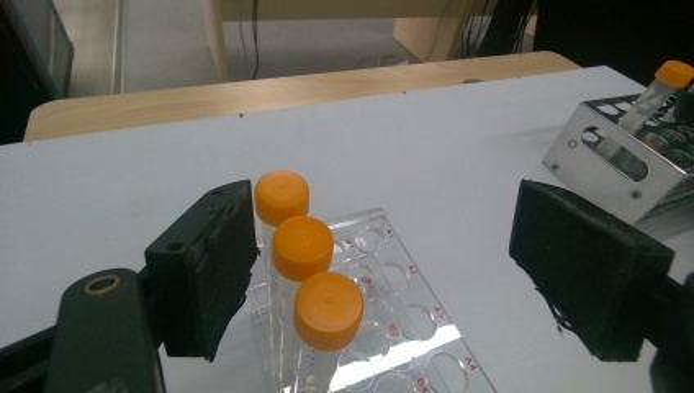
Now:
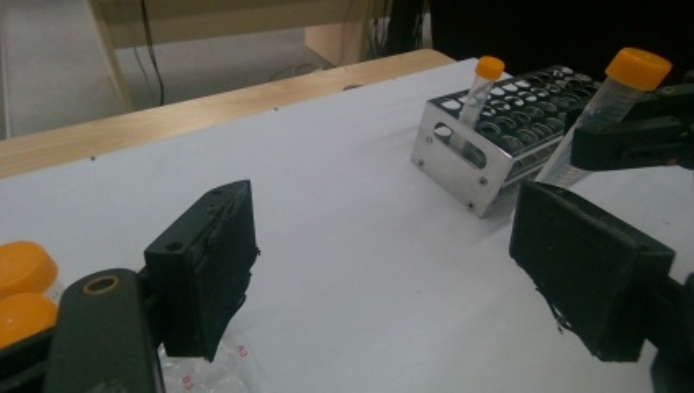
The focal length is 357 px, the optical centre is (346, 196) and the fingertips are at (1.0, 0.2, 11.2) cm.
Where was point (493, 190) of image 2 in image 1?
[649, 205]
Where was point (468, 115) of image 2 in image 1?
[632, 122]
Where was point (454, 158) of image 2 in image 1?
[602, 165]
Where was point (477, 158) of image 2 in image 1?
[633, 169]
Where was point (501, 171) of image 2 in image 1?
[666, 186]
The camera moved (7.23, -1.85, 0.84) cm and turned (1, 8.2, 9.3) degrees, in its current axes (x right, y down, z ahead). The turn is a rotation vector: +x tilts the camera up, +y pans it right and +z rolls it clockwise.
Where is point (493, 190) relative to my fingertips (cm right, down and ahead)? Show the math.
Match in image 1: (649, 205)
Lens distortion: small
Without the rotation = (649, 205) rotated by (-1, -8.2, -9.3) degrees = (568, 170)
Shift in x = 568 - 493 = 75 px
Pixels from centre = 568 - 346 = 222 px
Depth = (focal length * move right - pixels from centre * move ahead) / shift = (357 * 7.23 - 222 * 0.84) / 75 = (2581.11 - 186.48) / 75 = 2394.63 / 75 = 31.9 cm
Right of the camera = (x - centre x) * depth / focal length = (493 - 346) * 31.9 / 357 = 13.1 cm
Down from the camera = (y - centre y) * depth / focal length = (190 - 196) * 31.9 / 357 = -0.5 cm
From the fingertips = (right, down, depth) - fingertips = (13.1, -0.5, 31.9) - (1.0, 0.2, 11.2) = (12.1, -0.7, 20.7) cm
Is that point where the fingertips would close? no
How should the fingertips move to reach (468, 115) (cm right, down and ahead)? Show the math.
Match in image 1: (632, 122)
Lens distortion: small
Without the rotation = (632, 122) rotated by (-1, -8.2, -9.3) degrees = (542, 98)
Shift in x = 542 - 468 = 74 px
Pixels from centre = 542 - 346 = 196 px
Depth = (focal length * move right - pixels from centre * move ahead) / shift = (357 * 7.23 - 196 * 0.84) / 74 = (2581.11 - 164.64) / 74 = 2416.47 / 74 = 32.7 cm
Right of the camera = (x - centre x) * depth / focal length = (468 - 346) * 32.7 / 357 = 11.2 cm
Down from the camera = (y - centre y) * depth / focal length = (115 - 196) * 32.7 / 357 = -7.4 cm
From the fingertips = (right, down, depth) - fingertips = (11.2, -7.4, 32.7) - (1.0, 0.2, 11.2) = (10.2, -7.6, 21.5) cm
Is that point where the fingertips would close? no
